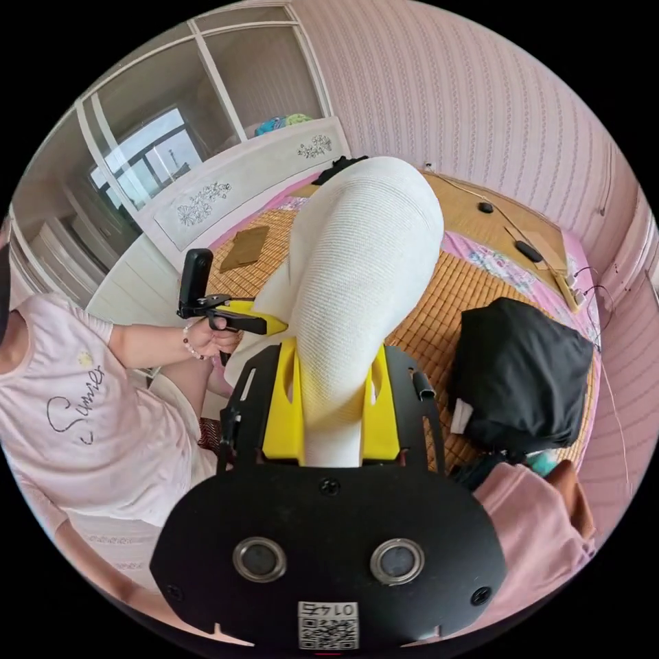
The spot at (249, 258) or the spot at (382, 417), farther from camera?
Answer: the spot at (249, 258)
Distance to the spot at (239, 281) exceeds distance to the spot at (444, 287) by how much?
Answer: 24.5 cm
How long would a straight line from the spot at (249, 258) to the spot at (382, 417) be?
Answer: 98.9 cm
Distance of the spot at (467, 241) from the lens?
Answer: 64.6 cm
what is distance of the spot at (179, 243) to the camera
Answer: 98.7 cm
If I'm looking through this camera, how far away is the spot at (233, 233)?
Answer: 112.4 cm
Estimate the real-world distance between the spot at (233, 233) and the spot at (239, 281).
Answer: 61.4 cm
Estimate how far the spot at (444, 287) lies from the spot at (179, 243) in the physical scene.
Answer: 155.1 cm
